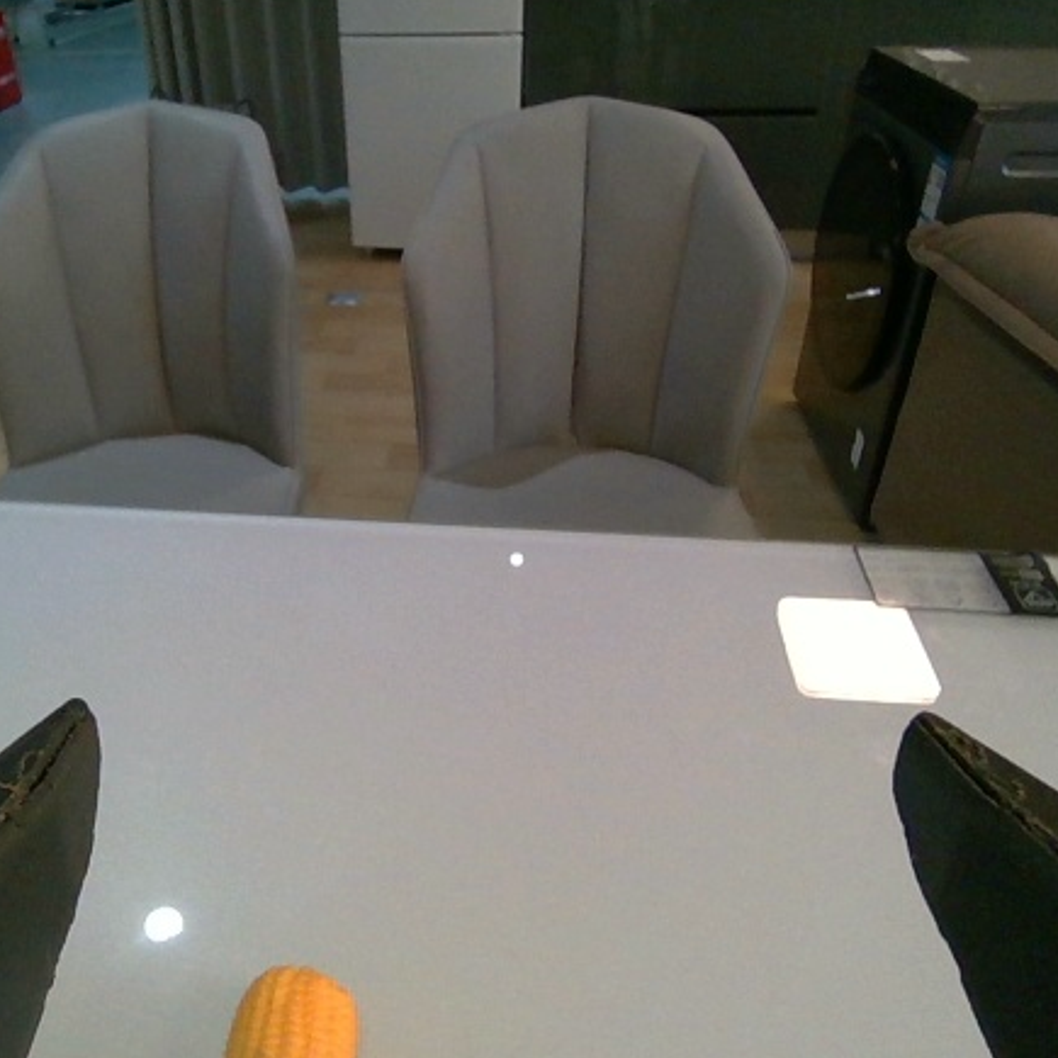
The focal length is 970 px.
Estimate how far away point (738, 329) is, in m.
1.093
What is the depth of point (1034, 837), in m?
0.080
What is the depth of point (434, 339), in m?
1.140
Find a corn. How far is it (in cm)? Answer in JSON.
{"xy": [290, 1039], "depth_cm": 36.5}
